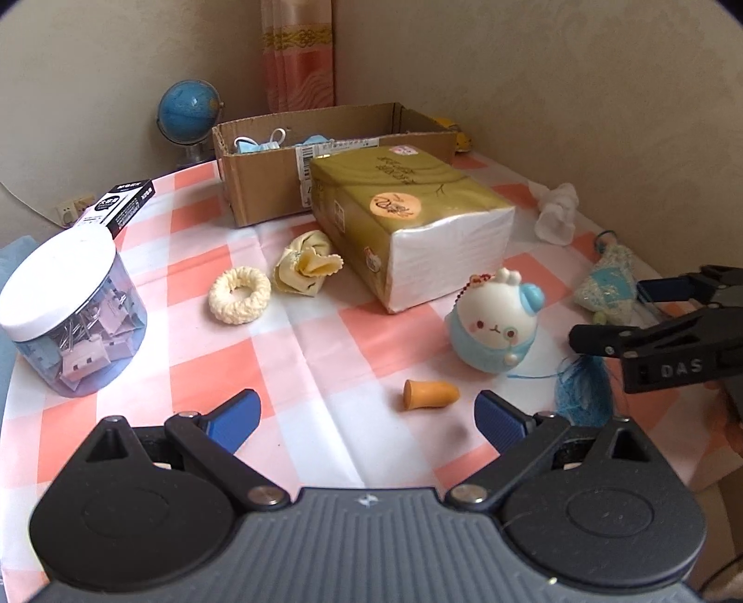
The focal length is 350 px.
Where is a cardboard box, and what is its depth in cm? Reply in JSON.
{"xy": [267, 185], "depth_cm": 26.5}
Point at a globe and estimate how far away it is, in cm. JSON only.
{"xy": [189, 107], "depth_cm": 78.4}
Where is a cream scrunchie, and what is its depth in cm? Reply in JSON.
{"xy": [231, 311], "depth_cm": 20.0}
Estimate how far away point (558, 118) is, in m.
0.311
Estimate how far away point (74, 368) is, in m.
0.150
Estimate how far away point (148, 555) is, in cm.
3.7
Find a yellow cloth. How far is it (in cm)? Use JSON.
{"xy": [305, 262], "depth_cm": 20.1}
